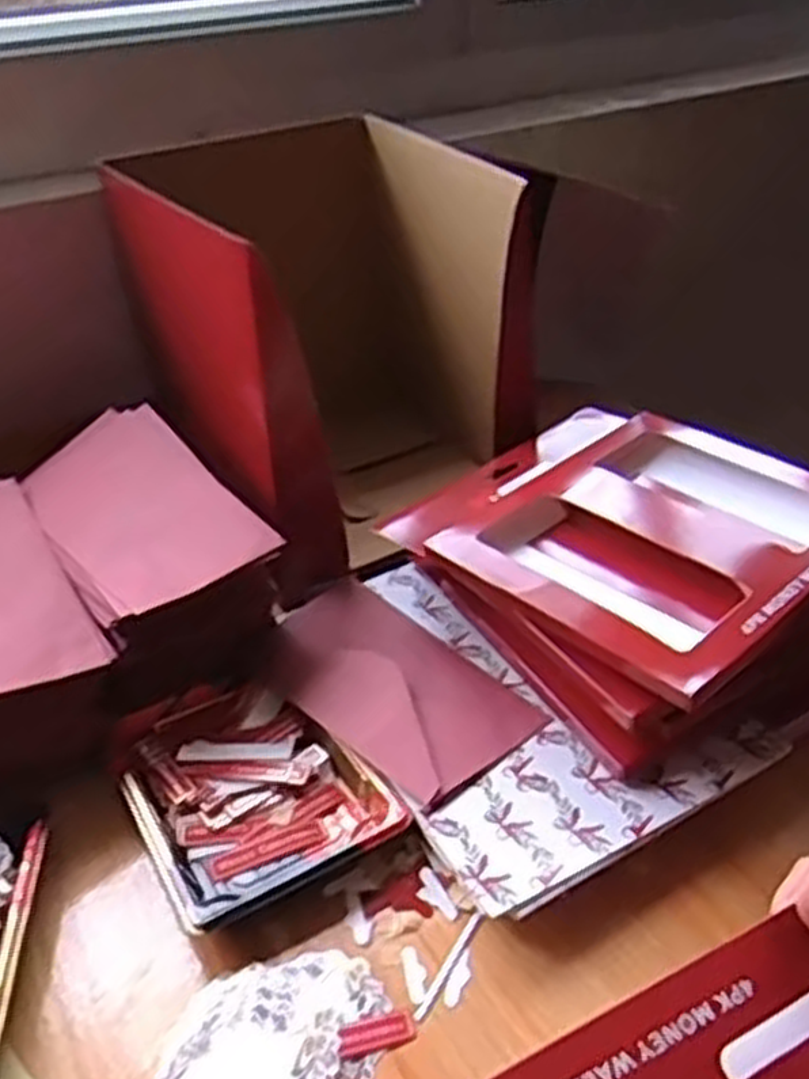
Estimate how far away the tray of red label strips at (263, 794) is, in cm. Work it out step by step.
Opposite edges: (167, 897), (388, 787)
Physical span ≈ 13.0 cm
Span in pixels = √((388 − 167)² + (897 − 787)²) = 247 px
Focal length ≈ 1010 px
Distance from the camera = focal length × physical span / span in pixels = 1010 × 13.0 / 247 = 53.2 cm
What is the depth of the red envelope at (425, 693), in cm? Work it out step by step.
Opposite edges: (284, 616), (494, 765)
Physical span ≈ 14.5 cm
Span in pixels = √((494 − 284)² + (765 − 616)²) = 257 px
Distance from the camera = focal length × physical span / span in pixels = 1010 × 14.5 / 257 = 57.0 cm
